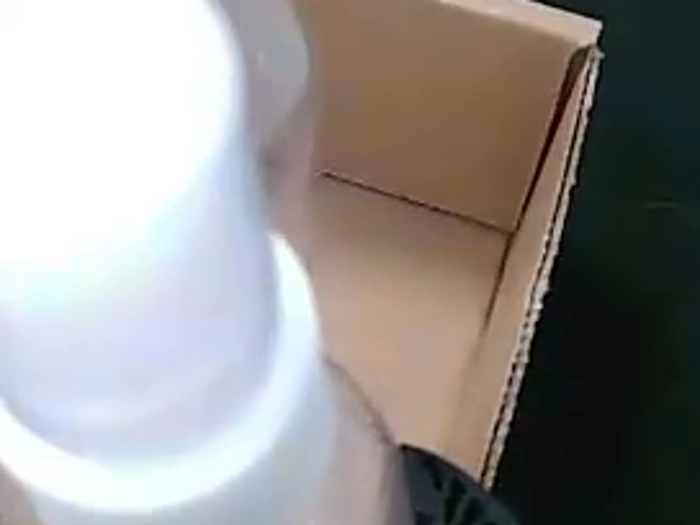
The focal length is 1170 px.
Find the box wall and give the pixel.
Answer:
(443,70)

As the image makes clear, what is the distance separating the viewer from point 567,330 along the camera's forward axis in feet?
0.68

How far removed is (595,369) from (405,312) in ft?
0.11

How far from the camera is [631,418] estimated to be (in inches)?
7.79

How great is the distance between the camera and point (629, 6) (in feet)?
0.82

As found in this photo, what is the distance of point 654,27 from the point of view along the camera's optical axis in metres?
0.25

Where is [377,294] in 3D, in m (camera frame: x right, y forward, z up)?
(0.005, 0.214, -0.006)

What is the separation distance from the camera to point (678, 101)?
23.5 cm

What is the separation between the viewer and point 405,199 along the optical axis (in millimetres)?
223

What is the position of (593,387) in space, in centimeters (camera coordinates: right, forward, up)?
(4.1, 20.1, -2.1)

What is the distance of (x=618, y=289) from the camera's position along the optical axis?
0.21 meters

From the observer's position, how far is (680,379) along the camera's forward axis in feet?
0.66
